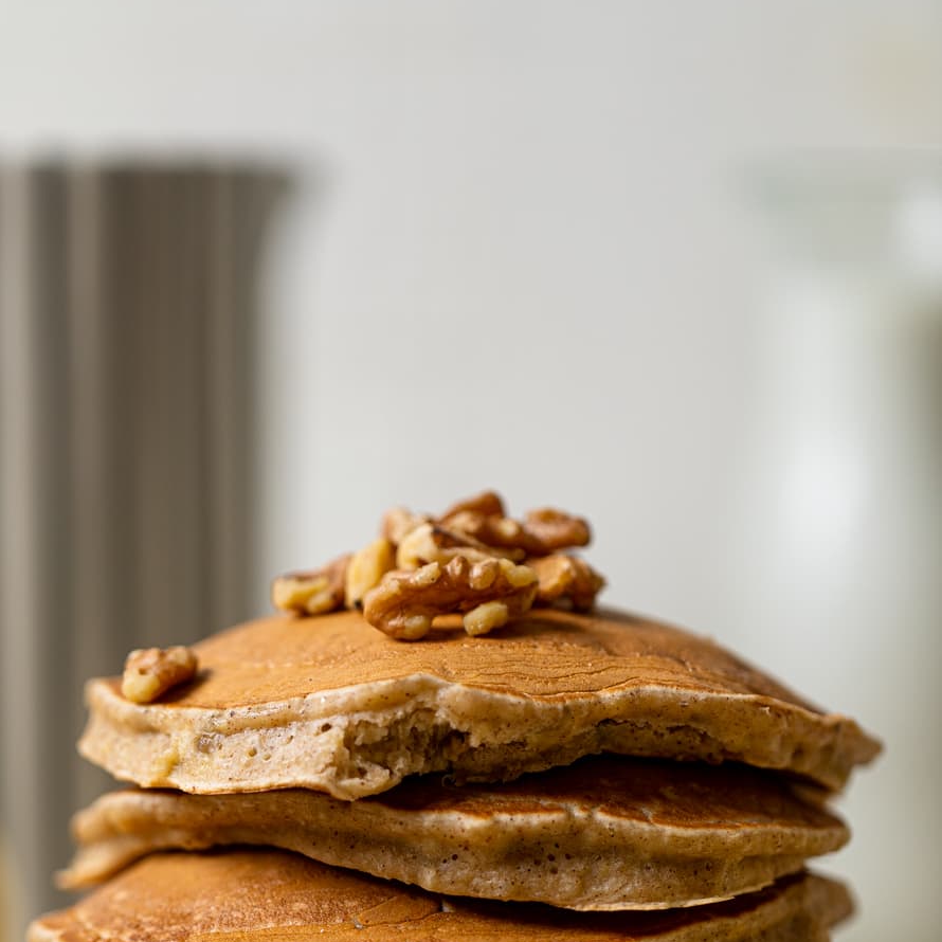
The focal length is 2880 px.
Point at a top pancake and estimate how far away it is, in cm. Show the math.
Position in the image: (459, 704)
Edges: (94, 710), (853, 724)
Span in pixels = √((853 − 94)² + (724 − 710)²) = 759 px
Actual span ≈ 10.1 cm
Distance = focal length × actual span / span in pixels = 2880 × 10.1 / 759 = 38.3 cm
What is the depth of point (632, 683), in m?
0.38
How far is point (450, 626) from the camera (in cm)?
39.4
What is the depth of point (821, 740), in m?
0.40
